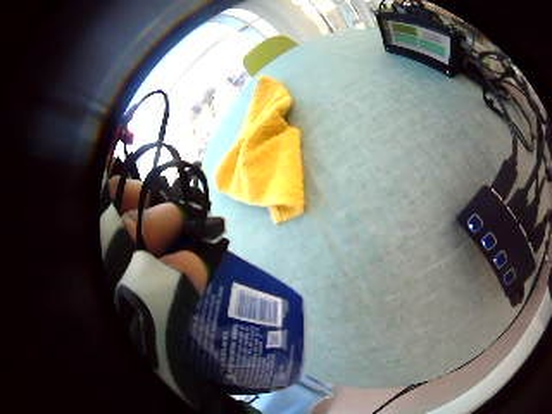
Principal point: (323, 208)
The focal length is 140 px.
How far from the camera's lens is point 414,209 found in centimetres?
10.0

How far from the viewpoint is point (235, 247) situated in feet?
0.661

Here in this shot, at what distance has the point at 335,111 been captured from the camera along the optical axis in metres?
0.143

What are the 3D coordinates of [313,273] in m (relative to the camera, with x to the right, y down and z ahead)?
(-0.011, 0.066, 0.135)

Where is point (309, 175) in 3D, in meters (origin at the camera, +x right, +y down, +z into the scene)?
(-0.015, -0.036, 0.149)

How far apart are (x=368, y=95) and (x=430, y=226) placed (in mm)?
156

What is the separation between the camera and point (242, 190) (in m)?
0.176

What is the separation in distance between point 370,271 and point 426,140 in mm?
130

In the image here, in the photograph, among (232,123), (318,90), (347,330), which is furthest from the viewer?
(232,123)

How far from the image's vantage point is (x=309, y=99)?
0.166 m

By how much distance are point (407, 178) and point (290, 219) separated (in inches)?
4.92

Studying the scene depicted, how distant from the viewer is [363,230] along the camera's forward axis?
119 millimetres

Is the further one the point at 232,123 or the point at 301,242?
the point at 232,123

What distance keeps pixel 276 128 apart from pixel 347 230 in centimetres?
14.8

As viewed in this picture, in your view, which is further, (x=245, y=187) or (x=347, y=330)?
(x=245, y=187)

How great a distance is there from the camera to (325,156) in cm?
14.3

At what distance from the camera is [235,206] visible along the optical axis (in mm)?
211

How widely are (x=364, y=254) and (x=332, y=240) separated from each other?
0.033 meters

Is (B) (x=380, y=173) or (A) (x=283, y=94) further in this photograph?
(A) (x=283, y=94)

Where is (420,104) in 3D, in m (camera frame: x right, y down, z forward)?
(0.103, -0.112, 0.099)

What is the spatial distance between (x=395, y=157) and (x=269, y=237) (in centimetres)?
16.5

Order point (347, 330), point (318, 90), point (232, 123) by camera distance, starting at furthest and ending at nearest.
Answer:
point (232, 123) > point (318, 90) > point (347, 330)

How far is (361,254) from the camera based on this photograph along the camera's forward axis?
11.7 cm
